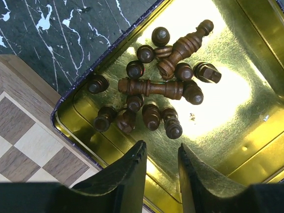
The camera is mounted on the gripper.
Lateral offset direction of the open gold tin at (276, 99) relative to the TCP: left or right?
right
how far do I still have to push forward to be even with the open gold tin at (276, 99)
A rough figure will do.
about 7 cm
